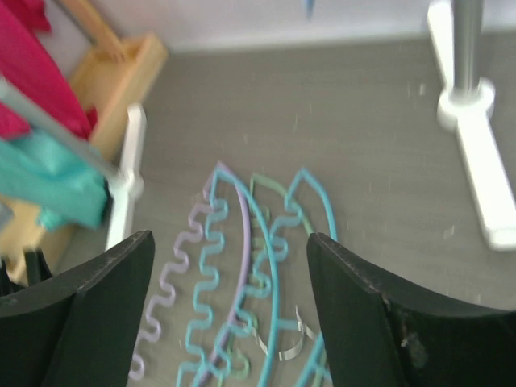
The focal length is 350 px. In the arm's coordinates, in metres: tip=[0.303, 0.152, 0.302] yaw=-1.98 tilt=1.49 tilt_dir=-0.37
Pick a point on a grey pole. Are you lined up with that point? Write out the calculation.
Grey pole: pixel (463, 32)
Where the gripper would land if lowered straight down: (343, 356)
Error right in the image ≈ 0.186 m
Error up in the image ≈ 0.253 m
Image right, in the arm's axes = (cos(yaw), sin(yaw)) = (cos(-1.98), sin(-1.98)) = (-0.398, -0.917)
Image up, in the arm's axes = (-sin(yaw), cos(yaw)) = (0.917, -0.398)
Move = error right × image right + error up × image up = 0.186 × (-0.398, -0.917) + 0.253 × (0.917, -0.398) = (0.158, -0.271) m
Goal = tip + move = (0.303, 0.152) + (0.158, -0.271) = (0.461, -0.119) m
Distance to move = √(0.158² + (-0.271)²) = 0.314 m
Lined up (within 0.02 m)? 0.314 ≥ 0.02, so no
